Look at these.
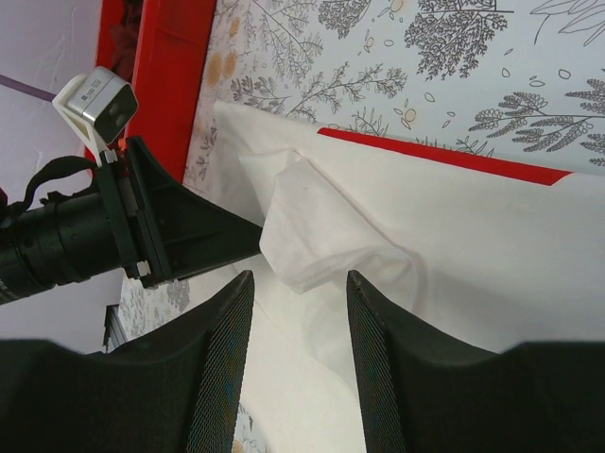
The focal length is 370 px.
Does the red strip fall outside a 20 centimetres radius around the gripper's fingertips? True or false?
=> False
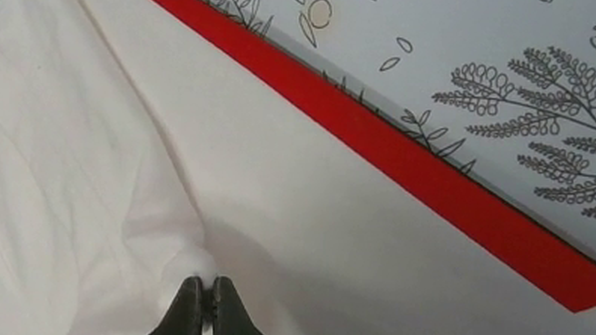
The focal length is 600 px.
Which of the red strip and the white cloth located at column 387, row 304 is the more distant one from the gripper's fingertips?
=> The red strip
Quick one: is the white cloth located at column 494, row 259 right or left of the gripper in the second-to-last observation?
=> Right
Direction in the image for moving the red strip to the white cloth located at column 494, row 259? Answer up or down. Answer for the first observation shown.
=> Down
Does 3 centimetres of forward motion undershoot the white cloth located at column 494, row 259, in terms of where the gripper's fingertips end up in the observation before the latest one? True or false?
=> False
